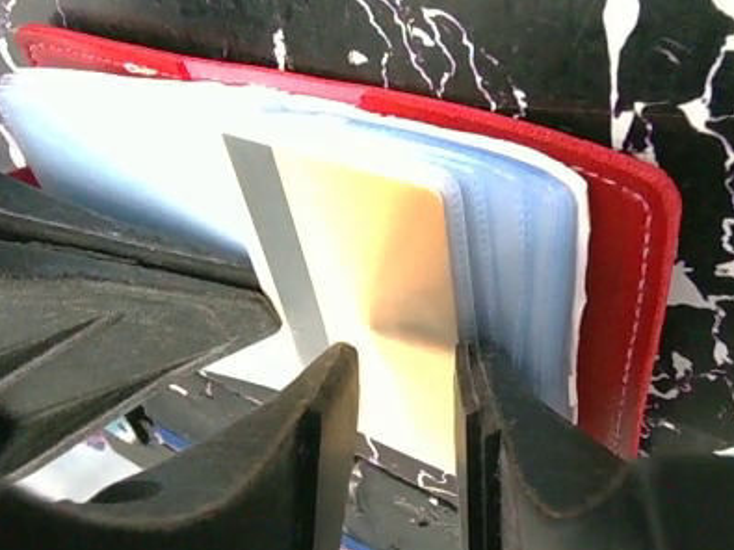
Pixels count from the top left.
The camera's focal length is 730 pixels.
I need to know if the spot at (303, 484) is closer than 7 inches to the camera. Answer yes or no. Yes
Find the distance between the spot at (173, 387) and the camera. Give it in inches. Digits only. 11.8
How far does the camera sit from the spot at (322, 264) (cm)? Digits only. 15.7
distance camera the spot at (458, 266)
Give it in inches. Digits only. 5.2
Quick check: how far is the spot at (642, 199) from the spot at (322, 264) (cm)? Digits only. 7.3
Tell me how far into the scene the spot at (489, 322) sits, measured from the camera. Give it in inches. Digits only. 5.4
